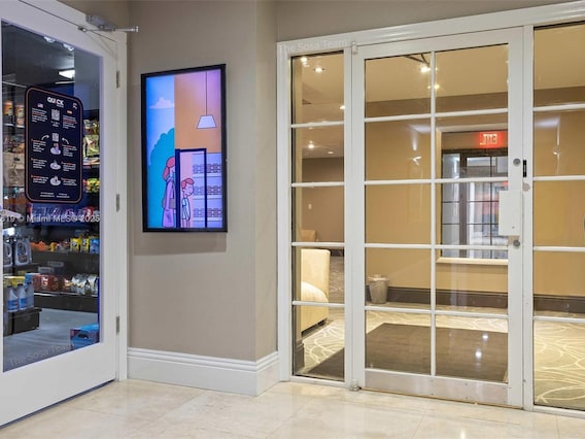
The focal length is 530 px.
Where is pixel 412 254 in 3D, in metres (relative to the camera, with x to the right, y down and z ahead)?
(0.72, 0.21, 3.17)

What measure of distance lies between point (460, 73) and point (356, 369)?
1.89 m

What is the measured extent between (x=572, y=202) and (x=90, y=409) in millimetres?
2884

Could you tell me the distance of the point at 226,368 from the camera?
3.26 m

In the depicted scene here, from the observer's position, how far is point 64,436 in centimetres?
258

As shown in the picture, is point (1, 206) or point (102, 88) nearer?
point (1, 206)

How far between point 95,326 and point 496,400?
245 centimetres

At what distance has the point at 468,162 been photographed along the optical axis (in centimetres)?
301

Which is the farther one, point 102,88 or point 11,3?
point 102,88

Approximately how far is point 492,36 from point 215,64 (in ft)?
5.38

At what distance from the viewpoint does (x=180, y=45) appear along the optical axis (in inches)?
134

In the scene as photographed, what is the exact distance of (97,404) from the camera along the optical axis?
9.91 feet

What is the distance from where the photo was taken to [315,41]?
3331mm

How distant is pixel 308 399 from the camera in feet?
10.2

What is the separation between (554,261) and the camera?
287 cm

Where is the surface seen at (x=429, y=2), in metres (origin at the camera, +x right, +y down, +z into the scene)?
(0.81, -1.27, 3.08)

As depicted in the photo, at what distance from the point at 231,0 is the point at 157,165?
1.13m

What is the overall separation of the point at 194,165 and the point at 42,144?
87cm

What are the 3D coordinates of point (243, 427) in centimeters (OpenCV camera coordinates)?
(-25, 106, 270)

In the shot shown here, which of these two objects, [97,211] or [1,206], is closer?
[1,206]

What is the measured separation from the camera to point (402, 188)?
318 cm
